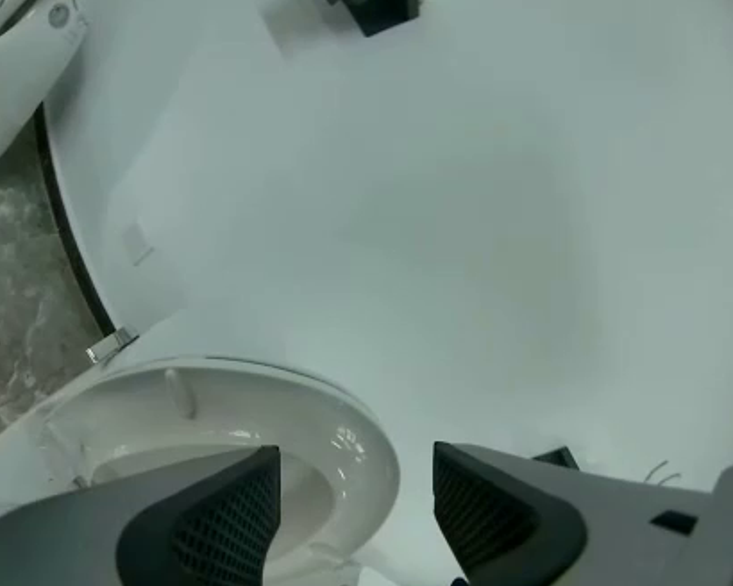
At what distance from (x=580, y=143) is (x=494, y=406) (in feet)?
1.727

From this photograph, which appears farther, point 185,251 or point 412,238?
point 185,251

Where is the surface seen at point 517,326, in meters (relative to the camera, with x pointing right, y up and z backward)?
(0.281, -0.059, -0.467)

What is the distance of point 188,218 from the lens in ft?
1.646

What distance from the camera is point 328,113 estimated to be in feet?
1.378

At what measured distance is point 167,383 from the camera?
211mm

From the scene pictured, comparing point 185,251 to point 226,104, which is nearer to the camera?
point 226,104

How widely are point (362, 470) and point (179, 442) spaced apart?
0.645ft

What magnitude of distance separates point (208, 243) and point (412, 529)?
0.981 m

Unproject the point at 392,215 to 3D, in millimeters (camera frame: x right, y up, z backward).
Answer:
(44, 132, -451)

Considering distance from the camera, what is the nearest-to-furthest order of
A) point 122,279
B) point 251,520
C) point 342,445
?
1. point 251,520
2. point 342,445
3. point 122,279

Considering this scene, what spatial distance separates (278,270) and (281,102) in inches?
12.36

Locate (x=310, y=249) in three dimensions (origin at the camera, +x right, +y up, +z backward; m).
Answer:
(-0.102, 0.081, -0.486)

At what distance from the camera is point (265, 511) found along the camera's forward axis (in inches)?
2.82

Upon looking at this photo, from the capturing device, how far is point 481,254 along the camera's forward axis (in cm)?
44.5

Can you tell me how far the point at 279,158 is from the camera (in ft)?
1.475

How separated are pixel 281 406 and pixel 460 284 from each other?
14.14 inches

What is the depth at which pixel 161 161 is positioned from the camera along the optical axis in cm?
47.8

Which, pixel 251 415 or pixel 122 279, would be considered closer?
pixel 251 415

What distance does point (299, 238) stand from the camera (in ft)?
1.585

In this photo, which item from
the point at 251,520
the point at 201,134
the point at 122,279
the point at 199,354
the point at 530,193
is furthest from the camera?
the point at 122,279

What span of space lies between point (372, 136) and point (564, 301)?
44.7 cm

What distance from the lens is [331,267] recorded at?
48.9 centimetres
